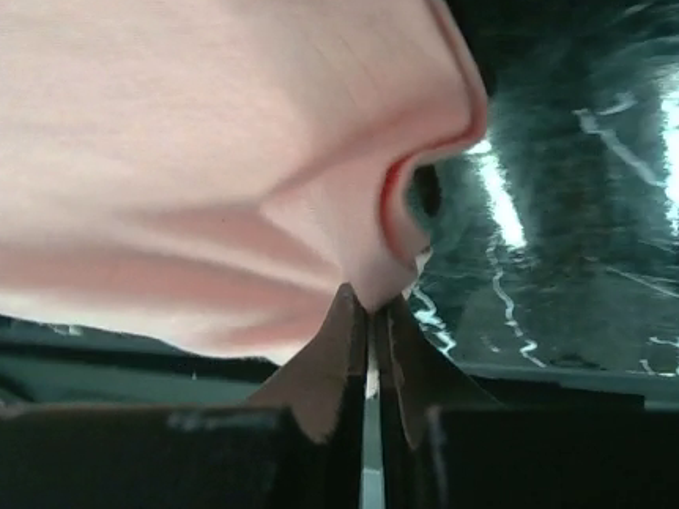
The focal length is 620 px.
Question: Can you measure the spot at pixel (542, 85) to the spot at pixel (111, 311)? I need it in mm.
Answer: 170 mm

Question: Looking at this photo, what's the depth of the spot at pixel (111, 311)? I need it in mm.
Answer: 224 mm

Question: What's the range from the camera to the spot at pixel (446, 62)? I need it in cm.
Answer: 11.3 cm

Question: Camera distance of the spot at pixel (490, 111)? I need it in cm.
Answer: 12.4 cm

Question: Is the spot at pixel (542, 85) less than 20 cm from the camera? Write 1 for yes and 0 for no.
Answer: 1

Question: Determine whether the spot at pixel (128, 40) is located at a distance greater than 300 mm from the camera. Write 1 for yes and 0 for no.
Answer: 0

